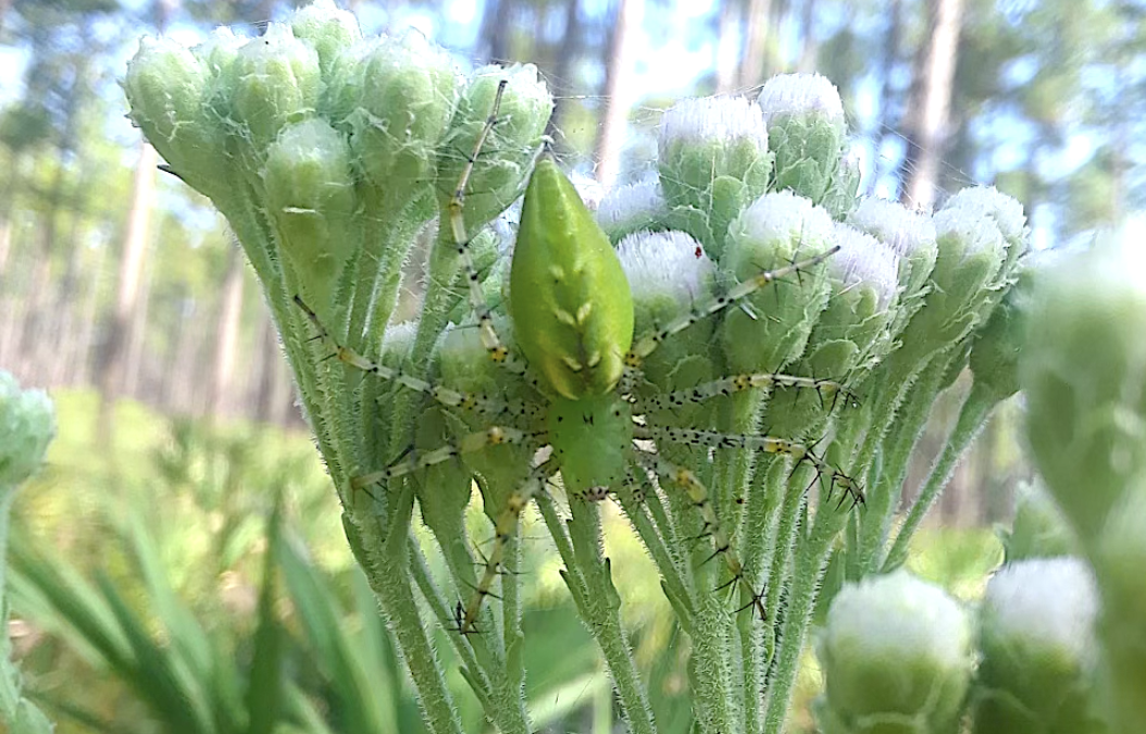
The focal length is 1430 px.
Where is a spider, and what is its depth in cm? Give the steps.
Position in the image: (578, 377)
Endpoints: (450, 226), (762, 602)
Size in pixels = √((762 - 450)² + (602 - 226)²) = 489 px
Actual size ≈ 3.0 cm
Depth = focal length × actual size / size in pixels = 1430 × 3.0 / 489 = 8.8 cm
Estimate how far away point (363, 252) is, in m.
0.09
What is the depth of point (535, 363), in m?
0.09
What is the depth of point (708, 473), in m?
0.09
